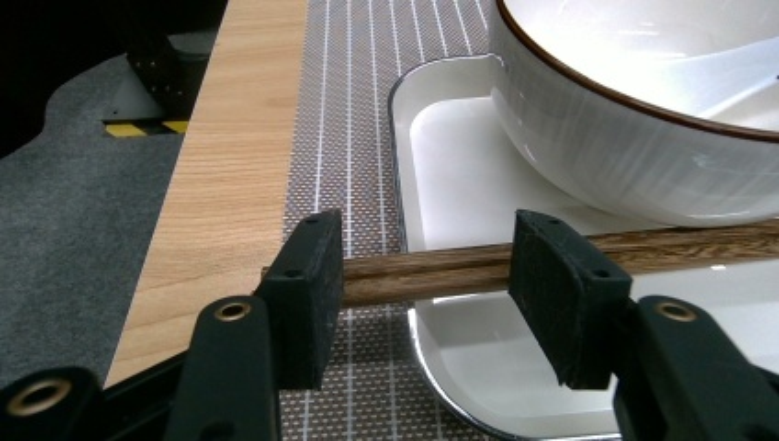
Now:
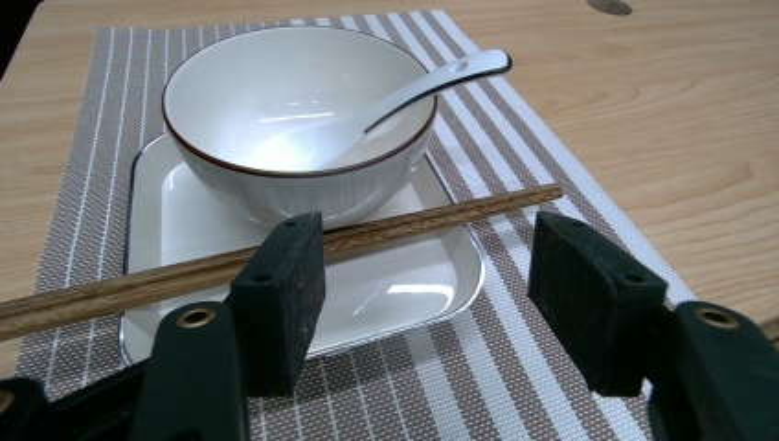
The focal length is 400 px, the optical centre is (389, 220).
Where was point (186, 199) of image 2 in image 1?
[440, 152]
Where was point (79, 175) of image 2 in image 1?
[313, 111]
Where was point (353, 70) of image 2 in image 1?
out of view
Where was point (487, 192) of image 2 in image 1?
out of view
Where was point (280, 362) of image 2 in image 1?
on the gripper
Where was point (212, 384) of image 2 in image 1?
on the gripper
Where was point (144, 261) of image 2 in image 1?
[414, 231]
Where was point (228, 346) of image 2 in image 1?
on the gripper
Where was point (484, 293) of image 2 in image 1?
out of view
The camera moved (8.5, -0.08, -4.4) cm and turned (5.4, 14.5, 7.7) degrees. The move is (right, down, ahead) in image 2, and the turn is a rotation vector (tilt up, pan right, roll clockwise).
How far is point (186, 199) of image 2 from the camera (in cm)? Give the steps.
In image 1: (440, 152)
Lens distortion: small
With the camera's turn undone = (440, 152) rotated by (-5.4, -14.5, -7.7) degrees = (331, 191)
Parallax in x = 331 − 186 = 145 px
Pixels from centre = 331 − 389 = -58 px
Depth = (focal length × move right − pixels from centre × move ahead) / parallax = (400 × 8.5 − (-58) × (-4.4)) / 145 = (3400 − 255.2) / 145 = 3144.8 / 145 = 21.7 cm
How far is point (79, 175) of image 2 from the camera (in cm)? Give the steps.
In image 1: (313, 111)
Lens distortion: small
With the camera's turn undone = (313, 111) rotated by (-5.4, -14.5, -7.7) degrees = (190, 162)
Parallax in x = 190 − 79 = 111 px
Pixels from centre = 190 − 389 = -199 px
Depth = (focal length × move right − pixels from centre × move ahead) / parallax = (400 × 8.5 − (-199) × (-4.4)) / 111 = (3400 − 875.6) / 111 = 2524.4 / 111 = 22.7 cm
